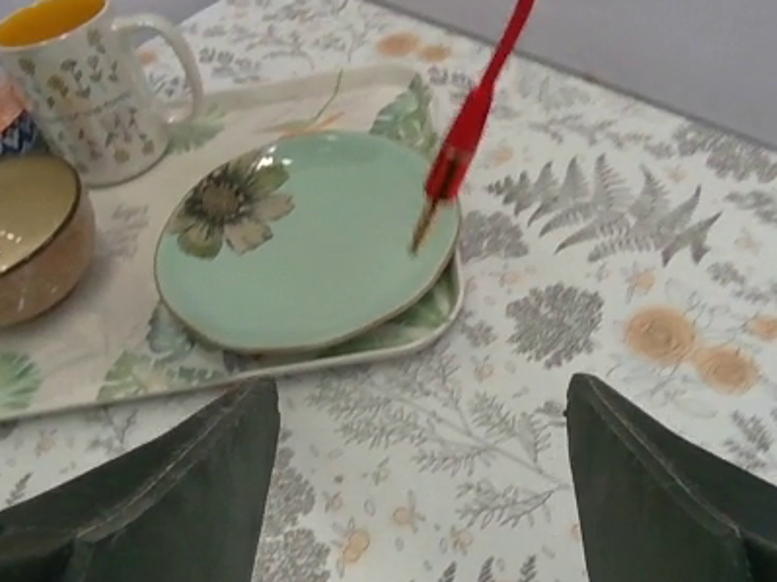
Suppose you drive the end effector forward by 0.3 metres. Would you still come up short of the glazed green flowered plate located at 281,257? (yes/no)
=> No
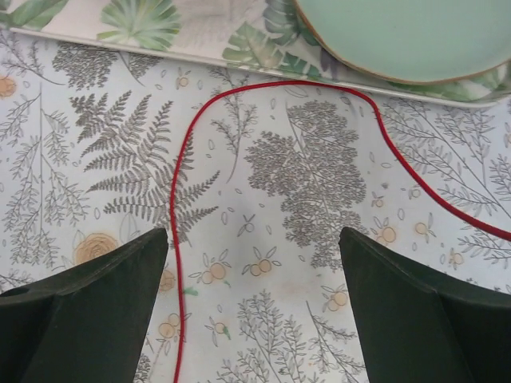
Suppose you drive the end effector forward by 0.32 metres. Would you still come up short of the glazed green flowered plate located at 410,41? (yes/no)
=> No
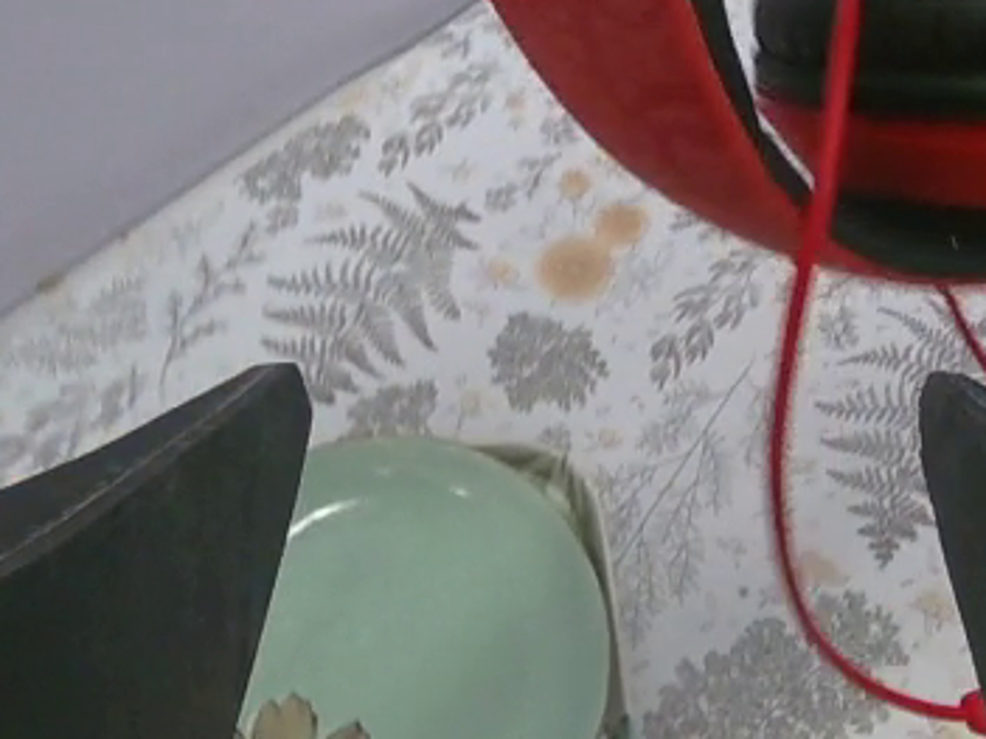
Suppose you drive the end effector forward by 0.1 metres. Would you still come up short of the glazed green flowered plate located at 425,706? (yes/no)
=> No
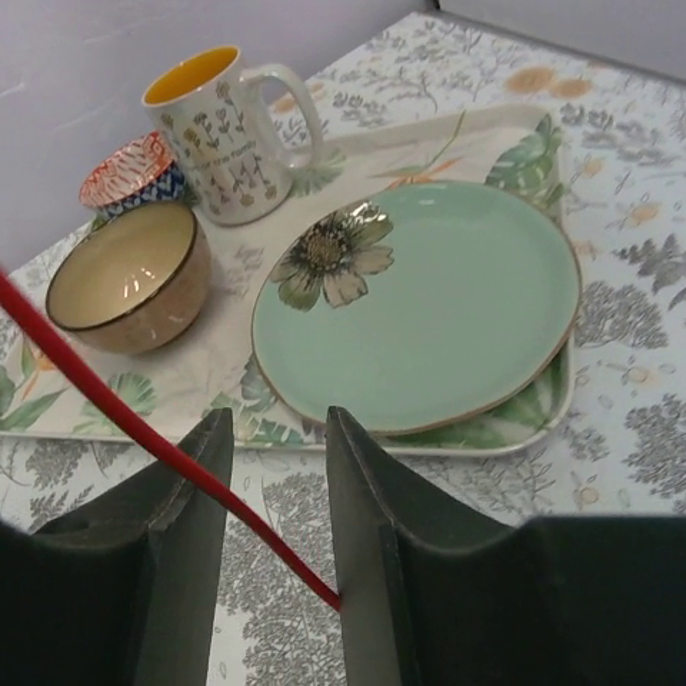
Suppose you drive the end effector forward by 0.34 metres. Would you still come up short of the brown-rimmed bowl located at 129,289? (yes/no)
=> No
